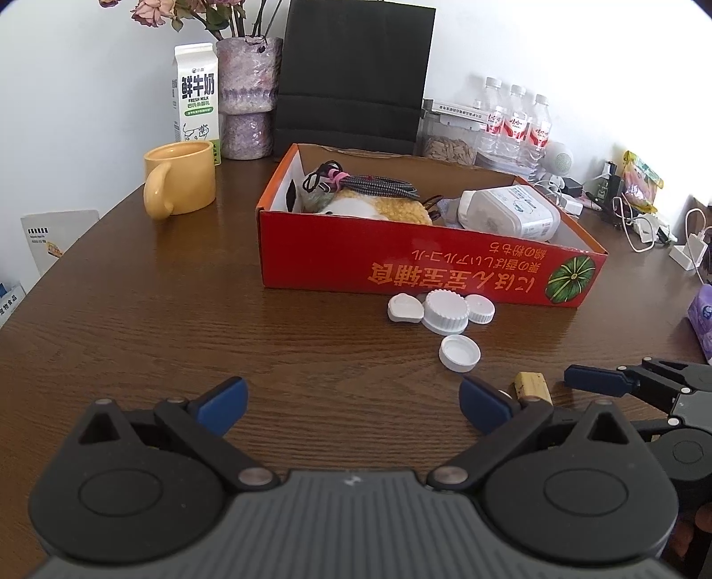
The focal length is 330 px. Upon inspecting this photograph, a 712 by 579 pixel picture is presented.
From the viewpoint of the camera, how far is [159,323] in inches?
8.86

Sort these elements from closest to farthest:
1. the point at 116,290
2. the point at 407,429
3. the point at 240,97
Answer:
the point at 407,429 → the point at 116,290 → the point at 240,97

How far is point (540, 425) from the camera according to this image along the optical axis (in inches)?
2.94

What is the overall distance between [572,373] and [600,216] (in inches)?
25.66

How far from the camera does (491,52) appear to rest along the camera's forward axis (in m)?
0.514

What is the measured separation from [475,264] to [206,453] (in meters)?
0.243

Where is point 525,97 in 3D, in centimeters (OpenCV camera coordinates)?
(37.1, -43.2, 55.5)

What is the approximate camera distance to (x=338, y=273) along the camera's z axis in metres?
0.260

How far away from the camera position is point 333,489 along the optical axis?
5.5 cm

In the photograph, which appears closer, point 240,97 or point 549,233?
point 549,233

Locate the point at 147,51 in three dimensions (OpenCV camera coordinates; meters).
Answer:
(-0.454, -0.541, 0.472)

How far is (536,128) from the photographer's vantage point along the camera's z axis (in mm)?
571

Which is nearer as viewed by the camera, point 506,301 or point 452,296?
point 452,296

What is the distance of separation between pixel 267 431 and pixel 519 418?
139mm

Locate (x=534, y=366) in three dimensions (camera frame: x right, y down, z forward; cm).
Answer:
(14.2, 5.4, 23.0)

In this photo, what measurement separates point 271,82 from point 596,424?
62.3 cm

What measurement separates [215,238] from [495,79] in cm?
61.1

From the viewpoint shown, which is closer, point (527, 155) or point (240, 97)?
point (240, 97)

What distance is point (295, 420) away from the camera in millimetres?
180

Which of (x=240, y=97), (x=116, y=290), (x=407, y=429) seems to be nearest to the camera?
(x=407, y=429)

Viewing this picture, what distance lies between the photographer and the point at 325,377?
0.207 meters

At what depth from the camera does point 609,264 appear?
1.357 ft

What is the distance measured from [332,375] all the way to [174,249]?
220 mm
